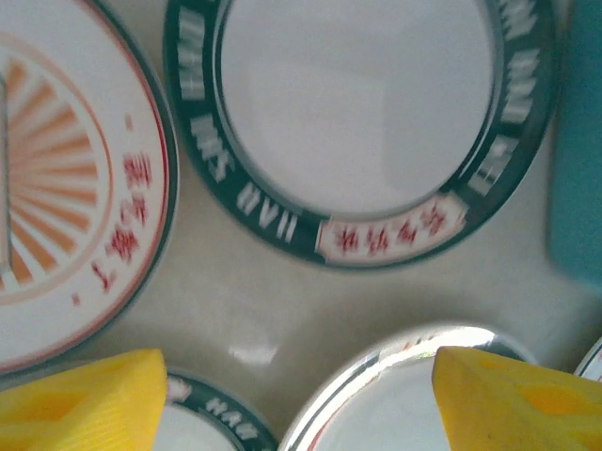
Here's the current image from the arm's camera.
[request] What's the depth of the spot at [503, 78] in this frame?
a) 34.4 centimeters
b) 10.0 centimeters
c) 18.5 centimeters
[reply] c) 18.5 centimeters
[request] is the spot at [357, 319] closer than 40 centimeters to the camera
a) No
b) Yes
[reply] b) Yes
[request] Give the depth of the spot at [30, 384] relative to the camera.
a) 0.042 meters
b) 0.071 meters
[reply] b) 0.071 meters
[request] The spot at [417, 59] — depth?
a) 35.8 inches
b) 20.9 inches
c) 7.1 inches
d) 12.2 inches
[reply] c) 7.1 inches
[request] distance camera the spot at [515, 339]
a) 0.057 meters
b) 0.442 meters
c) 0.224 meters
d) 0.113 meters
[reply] c) 0.224 meters
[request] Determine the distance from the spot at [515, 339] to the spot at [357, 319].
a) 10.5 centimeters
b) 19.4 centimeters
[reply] a) 10.5 centimeters
